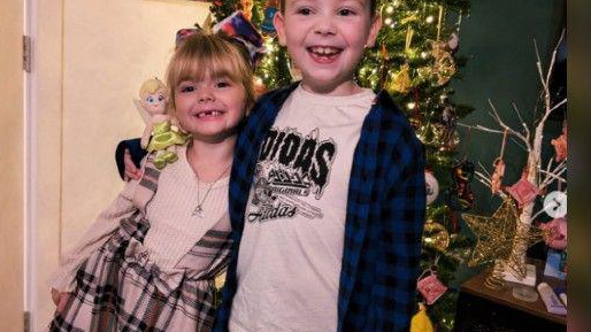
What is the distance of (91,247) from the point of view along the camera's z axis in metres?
1.77

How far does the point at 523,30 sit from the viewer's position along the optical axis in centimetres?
323

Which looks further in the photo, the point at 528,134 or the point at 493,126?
the point at 493,126

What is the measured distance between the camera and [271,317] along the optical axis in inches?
54.5

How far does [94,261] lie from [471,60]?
235cm

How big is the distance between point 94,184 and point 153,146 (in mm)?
1160

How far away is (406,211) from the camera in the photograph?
1399 mm

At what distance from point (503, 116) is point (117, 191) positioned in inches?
76.2

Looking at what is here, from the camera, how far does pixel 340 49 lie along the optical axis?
140 centimetres

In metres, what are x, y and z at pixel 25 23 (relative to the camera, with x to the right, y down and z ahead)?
(-1.01, -0.53, 2.41)

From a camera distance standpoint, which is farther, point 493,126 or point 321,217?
point 493,126

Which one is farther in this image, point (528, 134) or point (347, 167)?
point (528, 134)

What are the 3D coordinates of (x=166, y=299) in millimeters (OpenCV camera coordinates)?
(-338, 348, 1651)

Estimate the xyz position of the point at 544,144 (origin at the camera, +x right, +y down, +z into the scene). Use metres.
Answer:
(1.19, -0.10, 3.11)

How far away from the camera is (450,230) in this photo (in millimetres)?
2316

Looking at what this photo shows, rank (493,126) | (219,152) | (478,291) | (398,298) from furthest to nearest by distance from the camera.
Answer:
(493,126) → (478,291) → (219,152) → (398,298)

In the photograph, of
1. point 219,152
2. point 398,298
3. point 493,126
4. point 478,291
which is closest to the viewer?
point 398,298

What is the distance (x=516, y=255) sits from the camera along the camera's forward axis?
2.46m

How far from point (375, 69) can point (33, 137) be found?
1359 millimetres

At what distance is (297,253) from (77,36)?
171cm

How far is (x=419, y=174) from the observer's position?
4.67 ft

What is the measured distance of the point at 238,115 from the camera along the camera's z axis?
164 cm

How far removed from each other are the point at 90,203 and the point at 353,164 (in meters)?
1.75
